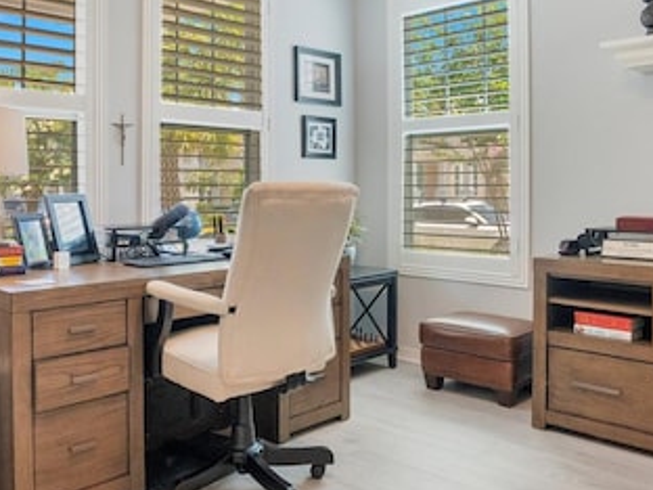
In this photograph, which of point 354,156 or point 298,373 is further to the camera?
point 354,156

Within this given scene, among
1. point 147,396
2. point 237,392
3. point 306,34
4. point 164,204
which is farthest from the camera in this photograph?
point 306,34

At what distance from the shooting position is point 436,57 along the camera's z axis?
4.22 metres

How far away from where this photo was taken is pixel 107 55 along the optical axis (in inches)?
121

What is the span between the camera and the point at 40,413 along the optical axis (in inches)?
83.3

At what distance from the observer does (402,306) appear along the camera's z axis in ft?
14.6

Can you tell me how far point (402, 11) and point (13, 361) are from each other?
3249mm

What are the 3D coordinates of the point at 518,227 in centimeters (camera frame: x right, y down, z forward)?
(103, -10, 395)

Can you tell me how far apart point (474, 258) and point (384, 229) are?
2.12 ft

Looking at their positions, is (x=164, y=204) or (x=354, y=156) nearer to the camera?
(x=164, y=204)

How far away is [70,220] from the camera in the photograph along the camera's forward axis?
2718mm

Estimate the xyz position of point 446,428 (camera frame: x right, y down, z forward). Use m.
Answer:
(0.53, 0.83, 3.28)

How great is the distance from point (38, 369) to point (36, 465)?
0.31 m

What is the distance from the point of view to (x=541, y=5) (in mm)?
3779

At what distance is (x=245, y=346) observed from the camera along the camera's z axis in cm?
219

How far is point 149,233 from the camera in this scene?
2882 millimetres

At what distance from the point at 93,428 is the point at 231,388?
51cm

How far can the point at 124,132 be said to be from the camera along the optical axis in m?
3.19

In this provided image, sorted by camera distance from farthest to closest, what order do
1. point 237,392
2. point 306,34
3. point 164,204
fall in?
point 306,34 → point 164,204 → point 237,392

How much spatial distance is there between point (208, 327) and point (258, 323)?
46cm

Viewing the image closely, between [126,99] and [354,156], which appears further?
[354,156]

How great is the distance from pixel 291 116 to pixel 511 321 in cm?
170

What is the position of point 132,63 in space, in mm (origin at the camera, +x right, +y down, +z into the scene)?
(-941, -877, 3203)
